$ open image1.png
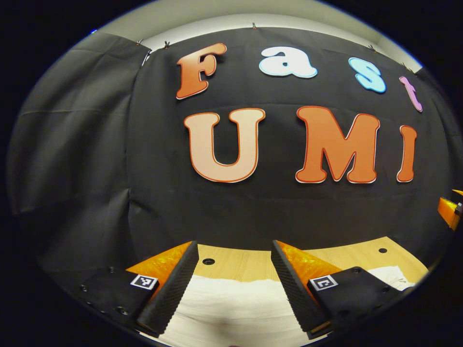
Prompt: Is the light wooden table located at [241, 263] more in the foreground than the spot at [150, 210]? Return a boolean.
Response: true

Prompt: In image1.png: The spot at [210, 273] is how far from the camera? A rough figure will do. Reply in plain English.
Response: From the lens, the spot at [210, 273] is about 466 millimetres away.

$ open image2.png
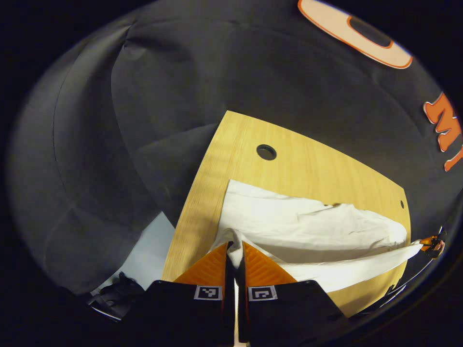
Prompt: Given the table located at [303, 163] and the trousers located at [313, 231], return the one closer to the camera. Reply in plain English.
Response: Of the table located at [303, 163] and the trousers located at [313, 231], the one in front from the camera's view is the trousers.

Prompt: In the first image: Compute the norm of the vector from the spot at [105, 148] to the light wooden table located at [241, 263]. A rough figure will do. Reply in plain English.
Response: Going straight from the spot at [105, 148] to the light wooden table located at [241, 263] covers 792 millimetres.

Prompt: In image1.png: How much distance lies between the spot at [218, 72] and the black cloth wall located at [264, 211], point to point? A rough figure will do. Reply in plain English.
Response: The 3D distance between the spot at [218, 72] and the black cloth wall located at [264, 211] comes to 685 millimetres.

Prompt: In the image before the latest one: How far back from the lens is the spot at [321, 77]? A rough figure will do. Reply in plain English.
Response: The distance from the camera to the spot at [321, 77] comes out to 416 millimetres.

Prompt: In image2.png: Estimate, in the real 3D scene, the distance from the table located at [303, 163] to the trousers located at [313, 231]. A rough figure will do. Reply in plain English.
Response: A straight line from the table located at [303, 163] to the trousers located at [313, 231] would be 218 millimetres long.

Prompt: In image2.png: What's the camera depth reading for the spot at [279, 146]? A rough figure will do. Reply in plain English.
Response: The spot at [279, 146] appears at a camera distance of 423 millimetres.

